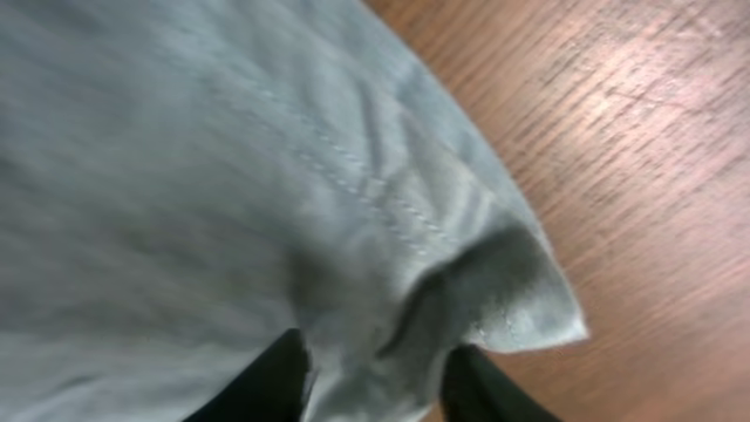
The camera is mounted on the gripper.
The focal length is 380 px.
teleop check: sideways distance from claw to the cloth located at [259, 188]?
Left by 0.9 in
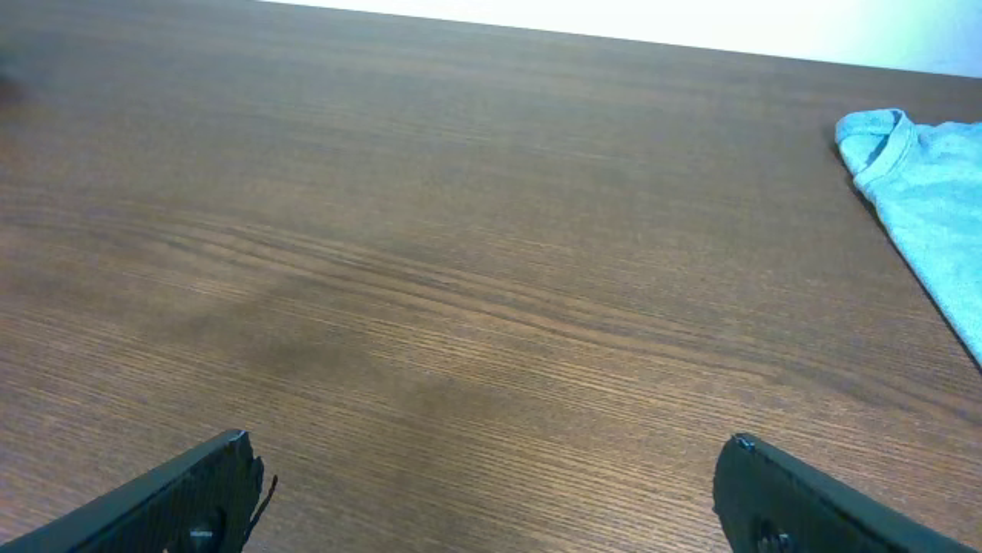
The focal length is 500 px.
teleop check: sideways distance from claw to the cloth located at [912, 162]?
Right by 12.5 in
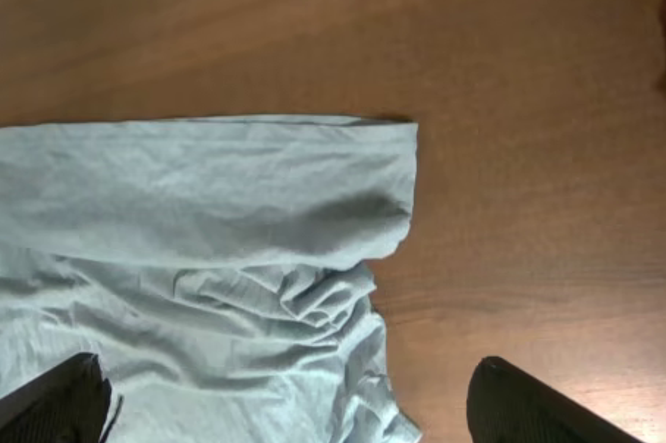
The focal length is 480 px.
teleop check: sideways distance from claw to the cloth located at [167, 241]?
Left by 4.6 in
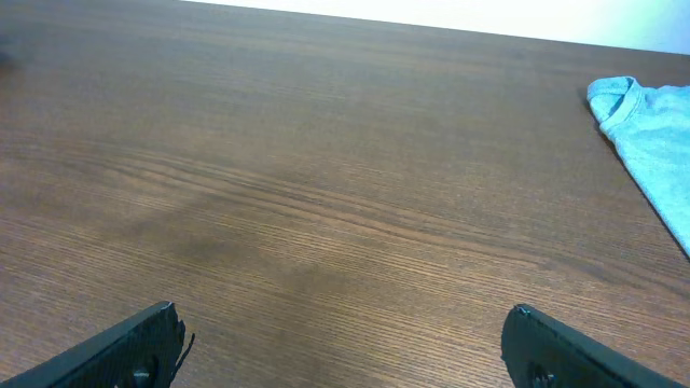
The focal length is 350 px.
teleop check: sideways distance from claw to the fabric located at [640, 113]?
Right by 12.5 in
